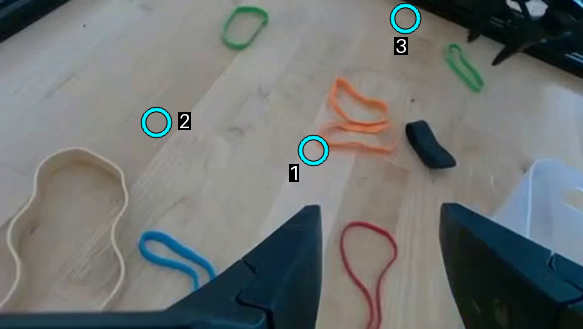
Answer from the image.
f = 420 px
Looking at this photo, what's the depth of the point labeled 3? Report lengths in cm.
50.8 centimeters
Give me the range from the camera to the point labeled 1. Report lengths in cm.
35.2 centimeters
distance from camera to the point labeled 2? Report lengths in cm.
33.9 centimeters
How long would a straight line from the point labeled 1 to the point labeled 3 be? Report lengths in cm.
26.5 centimeters
